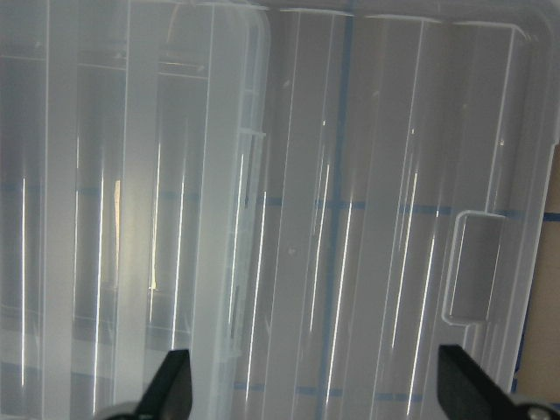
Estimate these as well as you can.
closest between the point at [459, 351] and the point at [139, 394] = the point at [459, 351]
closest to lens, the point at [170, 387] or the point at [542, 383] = the point at [170, 387]
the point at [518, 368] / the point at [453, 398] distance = 45.3cm
